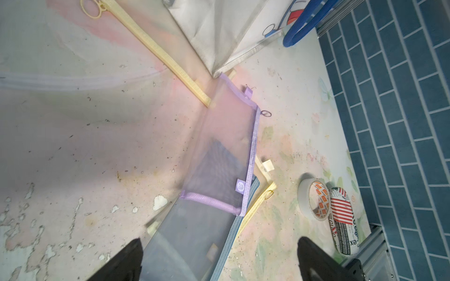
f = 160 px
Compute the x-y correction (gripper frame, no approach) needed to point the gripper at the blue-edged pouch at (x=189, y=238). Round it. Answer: 5 cm left; 13 cm down.
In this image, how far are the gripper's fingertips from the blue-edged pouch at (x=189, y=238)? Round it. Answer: 17 cm.
